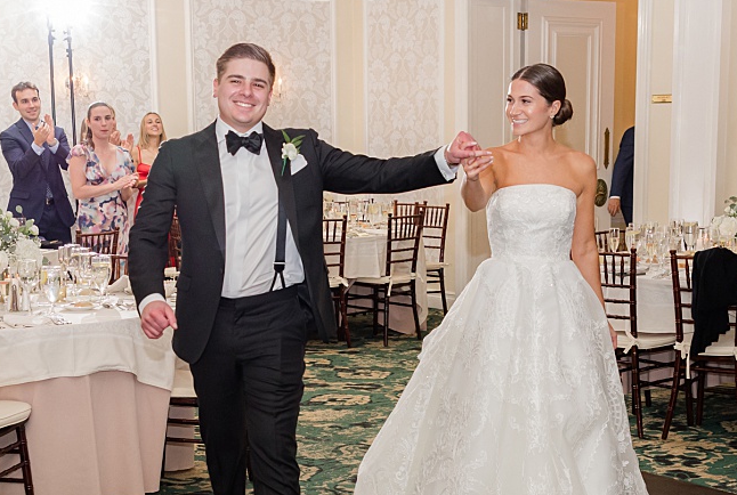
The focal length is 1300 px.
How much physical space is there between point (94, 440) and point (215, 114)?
708cm

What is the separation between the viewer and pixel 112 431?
545cm

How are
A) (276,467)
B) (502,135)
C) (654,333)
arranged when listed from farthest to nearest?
(502,135), (654,333), (276,467)

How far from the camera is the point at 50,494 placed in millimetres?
5321

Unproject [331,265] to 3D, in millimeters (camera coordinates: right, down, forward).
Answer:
(-273, 137, 9659)

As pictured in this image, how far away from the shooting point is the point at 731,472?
19.6ft

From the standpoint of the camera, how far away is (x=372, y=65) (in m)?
12.9

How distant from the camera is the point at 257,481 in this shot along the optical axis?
13.5 ft

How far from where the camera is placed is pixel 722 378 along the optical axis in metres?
7.61

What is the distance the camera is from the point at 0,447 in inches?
208

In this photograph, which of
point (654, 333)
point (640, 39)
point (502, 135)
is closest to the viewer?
point (654, 333)

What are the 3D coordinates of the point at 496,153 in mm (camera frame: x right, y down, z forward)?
(465, -336, 4729)

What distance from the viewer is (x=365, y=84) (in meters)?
13.0

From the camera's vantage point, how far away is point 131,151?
463 inches

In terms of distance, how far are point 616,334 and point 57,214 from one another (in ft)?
14.7

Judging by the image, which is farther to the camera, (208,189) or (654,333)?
(654,333)

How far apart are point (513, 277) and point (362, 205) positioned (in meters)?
6.55

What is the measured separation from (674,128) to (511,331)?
5.52 meters

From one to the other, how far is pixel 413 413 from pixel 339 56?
8670 mm

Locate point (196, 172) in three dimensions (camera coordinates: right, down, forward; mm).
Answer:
(-537, -230, 4118)

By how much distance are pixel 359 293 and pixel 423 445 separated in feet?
18.8

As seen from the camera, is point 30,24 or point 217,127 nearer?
point 217,127
